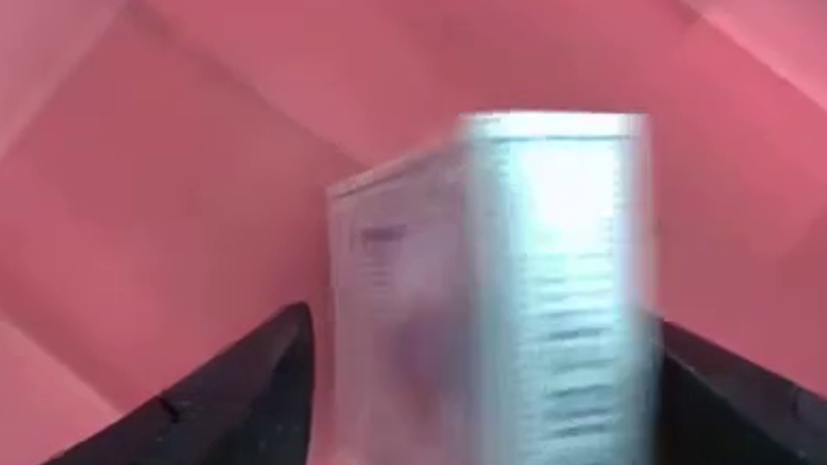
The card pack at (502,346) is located 1.1 inches from the end effector's fingertips.
